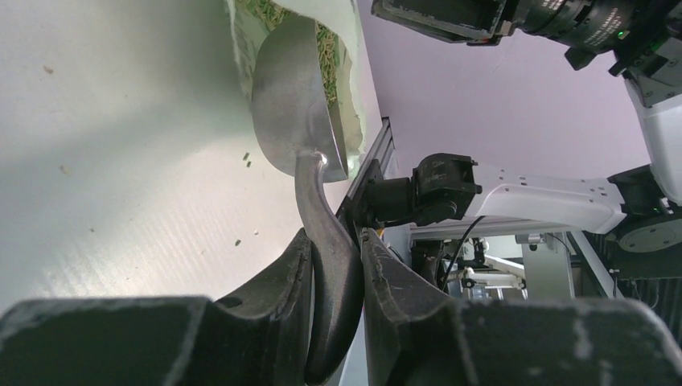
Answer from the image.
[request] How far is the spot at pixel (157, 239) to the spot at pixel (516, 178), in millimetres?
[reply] ~428 millimetres
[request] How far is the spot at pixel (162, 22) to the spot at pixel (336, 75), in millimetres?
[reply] ~104 millimetres
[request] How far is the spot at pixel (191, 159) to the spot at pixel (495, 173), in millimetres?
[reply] ~387 millimetres
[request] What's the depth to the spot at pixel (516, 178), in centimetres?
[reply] About 45.1 centimetres.
